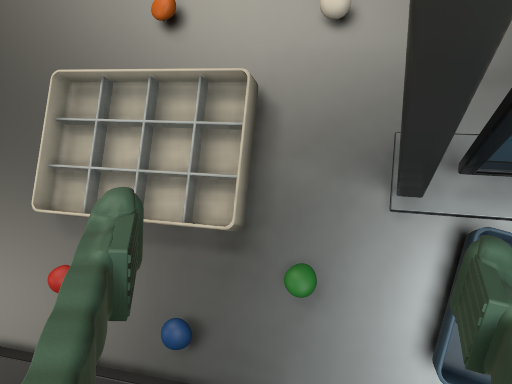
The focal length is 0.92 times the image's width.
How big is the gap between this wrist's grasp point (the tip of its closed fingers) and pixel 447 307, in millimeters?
259

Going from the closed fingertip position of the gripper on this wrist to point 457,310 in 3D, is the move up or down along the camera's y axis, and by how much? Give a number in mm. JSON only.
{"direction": "down", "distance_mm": 20}

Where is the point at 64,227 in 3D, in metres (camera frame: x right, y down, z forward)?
(-0.204, 0.038, 0.504)

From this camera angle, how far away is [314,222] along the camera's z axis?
0.432 meters

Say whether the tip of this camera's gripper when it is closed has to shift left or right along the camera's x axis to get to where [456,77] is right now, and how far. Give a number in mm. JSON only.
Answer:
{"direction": "right", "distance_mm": 42}

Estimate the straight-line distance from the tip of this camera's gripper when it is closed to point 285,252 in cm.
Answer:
26.3

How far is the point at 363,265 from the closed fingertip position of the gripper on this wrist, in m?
0.256

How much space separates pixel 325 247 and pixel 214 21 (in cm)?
25.7

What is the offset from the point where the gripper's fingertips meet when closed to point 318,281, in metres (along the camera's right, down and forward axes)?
(0.040, 0.059, 0.249)

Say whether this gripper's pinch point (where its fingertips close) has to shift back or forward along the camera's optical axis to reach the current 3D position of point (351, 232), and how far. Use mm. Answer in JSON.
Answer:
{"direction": "forward", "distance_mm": 247}

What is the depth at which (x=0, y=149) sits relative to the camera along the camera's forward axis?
1.779ft

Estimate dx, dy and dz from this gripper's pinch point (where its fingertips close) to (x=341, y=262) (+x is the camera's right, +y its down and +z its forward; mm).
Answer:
(60, 41, 246)

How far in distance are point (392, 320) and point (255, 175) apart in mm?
179

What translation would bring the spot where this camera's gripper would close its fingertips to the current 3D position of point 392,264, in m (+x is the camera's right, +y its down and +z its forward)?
(0.102, 0.041, 0.234)

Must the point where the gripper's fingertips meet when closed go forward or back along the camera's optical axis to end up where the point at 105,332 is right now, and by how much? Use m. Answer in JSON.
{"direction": "back", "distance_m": 0.046}

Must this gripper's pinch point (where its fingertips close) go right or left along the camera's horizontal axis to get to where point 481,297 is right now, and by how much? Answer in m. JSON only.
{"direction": "right", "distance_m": 0.050}

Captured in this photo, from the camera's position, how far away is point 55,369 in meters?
0.095

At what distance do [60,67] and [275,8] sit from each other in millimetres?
252

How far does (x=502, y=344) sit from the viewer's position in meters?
0.130

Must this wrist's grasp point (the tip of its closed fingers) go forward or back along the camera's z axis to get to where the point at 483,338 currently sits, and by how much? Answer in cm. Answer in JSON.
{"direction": "back", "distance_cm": 3.7}
